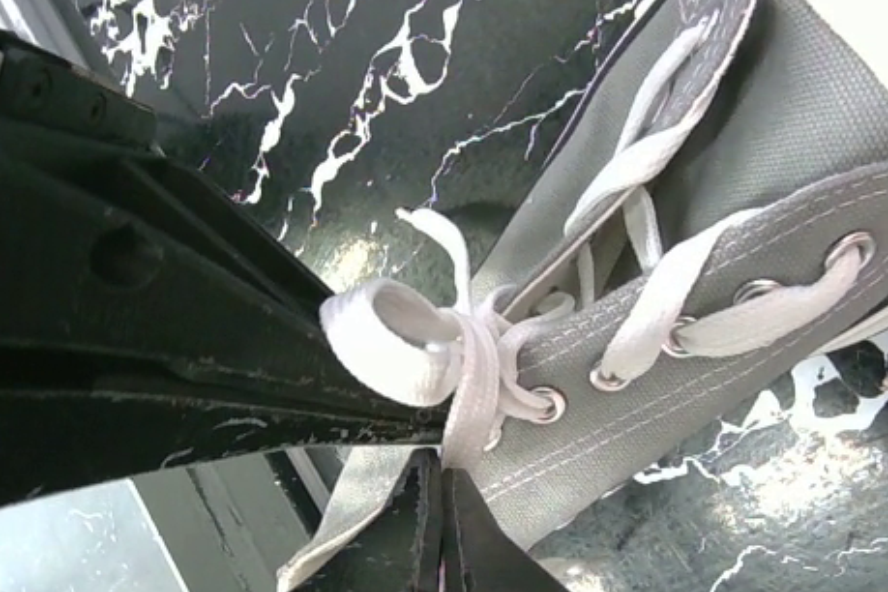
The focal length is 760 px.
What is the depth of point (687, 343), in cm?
14.6
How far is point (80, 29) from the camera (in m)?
0.372
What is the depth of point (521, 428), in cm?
16.4
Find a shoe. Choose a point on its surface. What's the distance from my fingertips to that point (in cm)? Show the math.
Where the fingertips would meet: pixel (441, 482), depth ≈ 14.9 cm
Shoe: pixel (811, 151), depth ≈ 13.4 cm
Forward = object depth − fingertip depth = 13.4 − 14.9 = -1.5 cm
Right of the fingertips ≈ 6.6 cm
Down from the fingertips ≈ -6.1 cm
Total distance = √(forward² + right² + down²) = √((-1.5)² + 6.6² + (-6.1)²) = 9.1 cm
